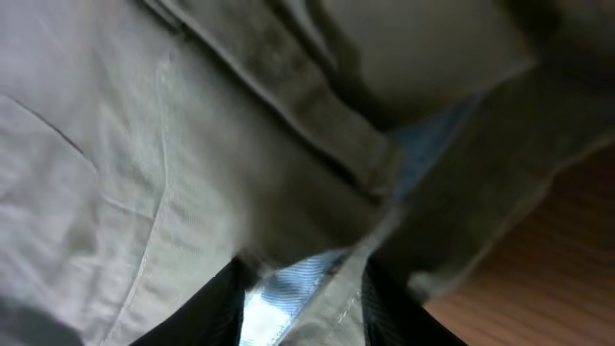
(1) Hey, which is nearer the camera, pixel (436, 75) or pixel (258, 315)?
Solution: pixel (436, 75)
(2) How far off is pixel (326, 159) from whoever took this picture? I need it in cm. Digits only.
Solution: 8.6
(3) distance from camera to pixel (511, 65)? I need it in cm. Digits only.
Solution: 6.5
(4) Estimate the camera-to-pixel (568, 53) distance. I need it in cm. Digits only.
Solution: 6.1
